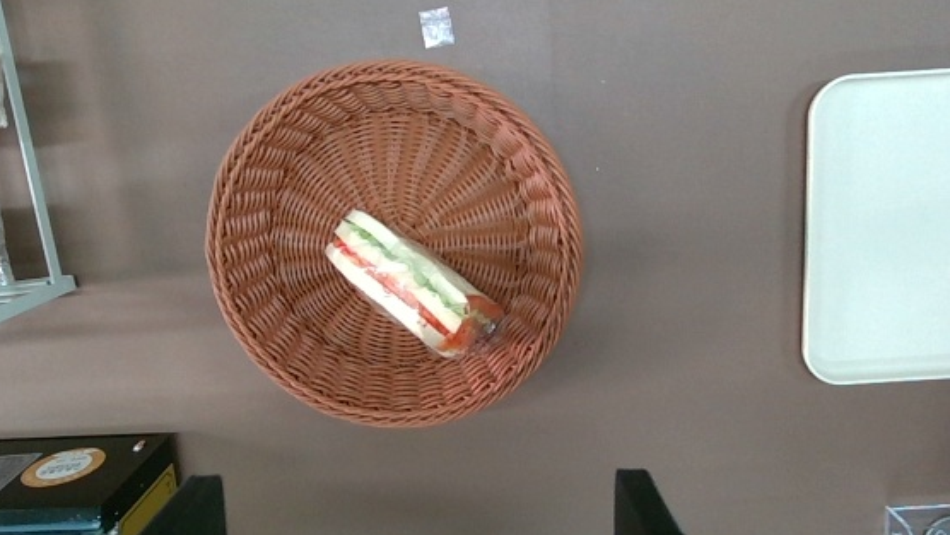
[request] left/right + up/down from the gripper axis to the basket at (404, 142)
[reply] left 3.6cm, then up 6.7cm
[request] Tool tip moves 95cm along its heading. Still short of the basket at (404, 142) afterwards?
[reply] nope
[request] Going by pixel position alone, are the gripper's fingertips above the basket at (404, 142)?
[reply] nope
